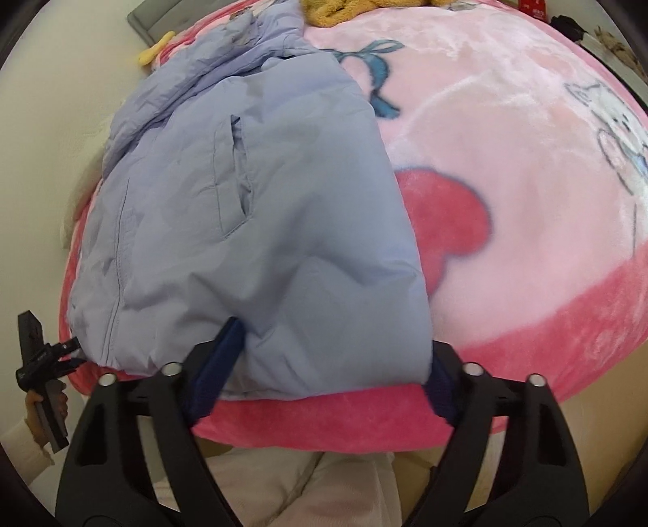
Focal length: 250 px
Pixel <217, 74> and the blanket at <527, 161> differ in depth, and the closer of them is the blanket at <527, 161>.
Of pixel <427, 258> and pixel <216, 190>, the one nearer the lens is pixel <427, 258>.
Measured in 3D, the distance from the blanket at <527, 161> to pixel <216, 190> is 20.0 cm.
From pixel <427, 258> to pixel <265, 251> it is 8.0 cm.
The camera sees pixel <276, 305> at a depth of 10.9 cm.
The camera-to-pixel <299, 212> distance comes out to 11.2 cm.
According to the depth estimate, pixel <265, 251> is 11.3 cm from the camera.
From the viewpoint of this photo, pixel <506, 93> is 12.8 cm away.
